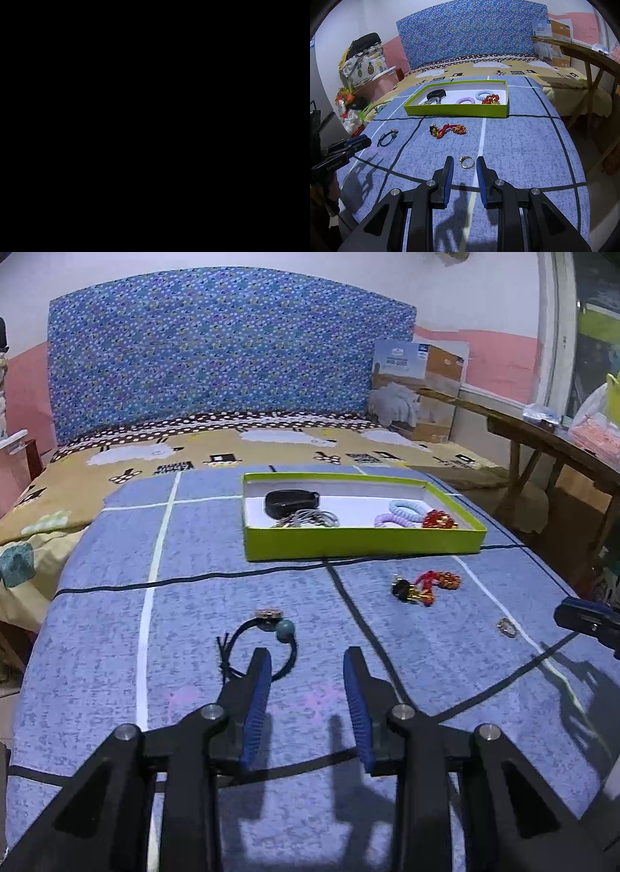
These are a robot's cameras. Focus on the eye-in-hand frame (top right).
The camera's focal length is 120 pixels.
- Between the teal bead at (394, 135) and the blue cloth at (523, 145), which is nearer the lens?
= blue cloth
- What distance separates the spot at (492, 96) from the camera? Measure in mm.
= 291
- Depth to the spot at (454, 85), please. Measure in mm.
= 385
- Tell me how much more distant the spot at (554, 71) is than the green tray at (457, 112). Measure in mm.
= 412
- Which is the more faraway one, the spot at (535, 129) or the spot at (430, 124)?
= spot at (430, 124)
- What's the z-distance of the spot at (527, 163) from the camera? Measure in mm.
= 158
- In three-dimensional space, how far apart are the green tray at (457, 112) and the blue cloth at (523, 145)? Measure in mm.
= 158
